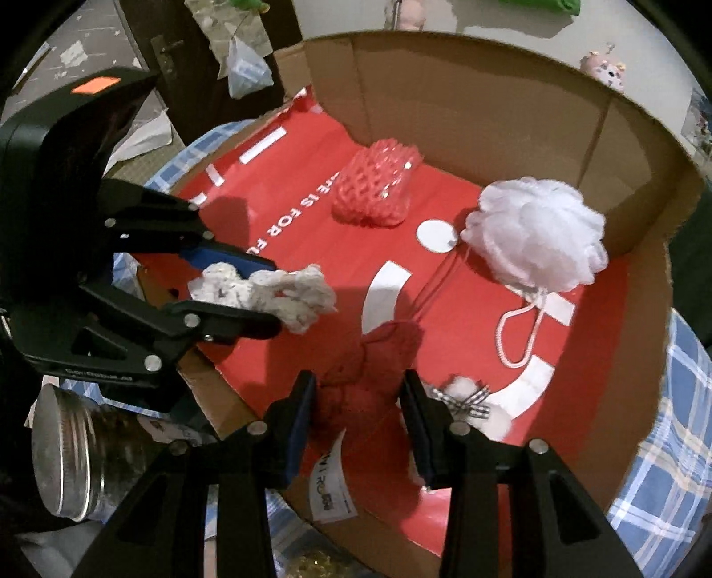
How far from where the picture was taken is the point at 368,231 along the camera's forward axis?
8.06 inches

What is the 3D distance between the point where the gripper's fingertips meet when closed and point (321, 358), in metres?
0.042

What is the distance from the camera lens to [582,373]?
123 millimetres

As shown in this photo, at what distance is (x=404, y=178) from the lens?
0.169m

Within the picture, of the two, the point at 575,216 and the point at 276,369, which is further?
the point at 276,369

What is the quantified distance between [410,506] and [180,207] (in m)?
0.218

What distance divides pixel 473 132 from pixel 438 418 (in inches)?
8.31

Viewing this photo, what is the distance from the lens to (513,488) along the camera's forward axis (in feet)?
0.189

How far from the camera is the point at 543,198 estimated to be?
0.380 feet

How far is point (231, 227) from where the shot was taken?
226mm

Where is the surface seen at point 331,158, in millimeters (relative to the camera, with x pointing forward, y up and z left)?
(259, 160, 27)

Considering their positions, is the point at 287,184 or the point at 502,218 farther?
the point at 287,184

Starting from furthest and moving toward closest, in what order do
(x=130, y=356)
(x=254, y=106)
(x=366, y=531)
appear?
(x=254, y=106) → (x=366, y=531) → (x=130, y=356)

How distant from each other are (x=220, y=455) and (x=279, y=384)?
9.3cm

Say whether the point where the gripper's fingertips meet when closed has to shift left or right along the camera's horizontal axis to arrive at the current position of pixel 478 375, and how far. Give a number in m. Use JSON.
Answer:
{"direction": "right", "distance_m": 0.071}

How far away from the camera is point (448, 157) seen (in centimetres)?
21.1

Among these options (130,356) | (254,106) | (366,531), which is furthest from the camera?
(254,106)

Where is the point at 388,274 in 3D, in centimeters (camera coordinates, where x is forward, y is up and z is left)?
(18.4, 2.3, -2.1)

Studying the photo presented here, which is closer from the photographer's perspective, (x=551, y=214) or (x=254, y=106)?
(x=551, y=214)

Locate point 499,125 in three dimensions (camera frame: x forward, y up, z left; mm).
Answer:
(151, 138, -107)

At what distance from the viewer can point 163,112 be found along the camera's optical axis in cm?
66.1

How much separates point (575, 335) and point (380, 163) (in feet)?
0.593

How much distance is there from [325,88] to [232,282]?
23.9 centimetres

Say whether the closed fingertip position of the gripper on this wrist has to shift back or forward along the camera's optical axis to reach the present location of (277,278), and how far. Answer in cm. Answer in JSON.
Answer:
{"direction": "forward", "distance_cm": 2.2}

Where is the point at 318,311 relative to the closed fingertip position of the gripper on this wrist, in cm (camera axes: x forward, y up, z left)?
(1.4, 3.5, 2.1)

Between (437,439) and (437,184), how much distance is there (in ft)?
0.710

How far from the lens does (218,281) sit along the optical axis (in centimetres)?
13.6
